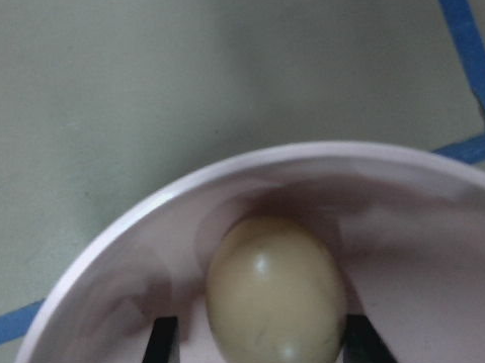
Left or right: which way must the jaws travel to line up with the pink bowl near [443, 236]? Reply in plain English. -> Pretty sure it's right.
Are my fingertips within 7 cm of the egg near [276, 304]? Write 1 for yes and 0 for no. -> 1
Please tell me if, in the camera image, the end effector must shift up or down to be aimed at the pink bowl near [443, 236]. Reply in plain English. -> It has to go up to point at the pink bowl near [443, 236].
